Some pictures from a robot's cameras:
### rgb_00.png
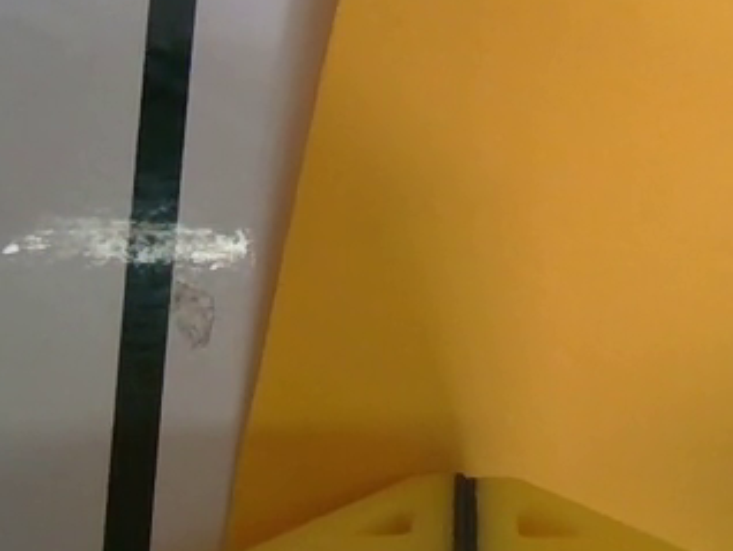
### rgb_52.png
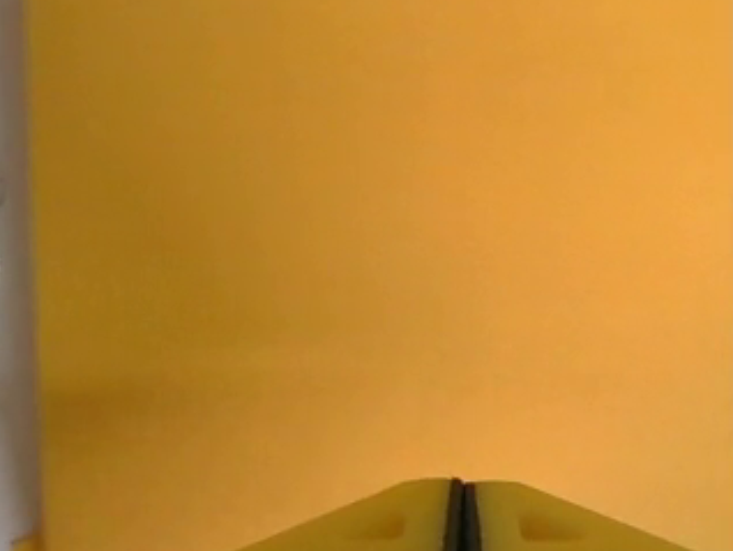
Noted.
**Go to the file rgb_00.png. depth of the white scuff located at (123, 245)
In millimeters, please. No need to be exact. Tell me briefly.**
Roughly 78mm from the viewpoint.

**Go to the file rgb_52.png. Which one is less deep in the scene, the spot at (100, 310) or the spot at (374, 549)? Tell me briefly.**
Should be the spot at (374, 549).

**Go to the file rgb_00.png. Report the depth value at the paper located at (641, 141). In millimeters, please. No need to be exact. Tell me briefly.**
About 103mm from the camera.

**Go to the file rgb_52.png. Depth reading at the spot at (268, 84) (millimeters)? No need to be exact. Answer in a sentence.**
The spot at (268, 84) sits about 128mm away.

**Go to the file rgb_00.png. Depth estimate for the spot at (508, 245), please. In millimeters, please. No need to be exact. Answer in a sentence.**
I'd estimate 96mm.

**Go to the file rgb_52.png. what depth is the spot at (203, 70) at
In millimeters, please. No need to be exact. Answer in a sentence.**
That's 124mm.

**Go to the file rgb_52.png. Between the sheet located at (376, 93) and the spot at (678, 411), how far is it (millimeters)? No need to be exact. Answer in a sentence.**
I'd say 86mm.

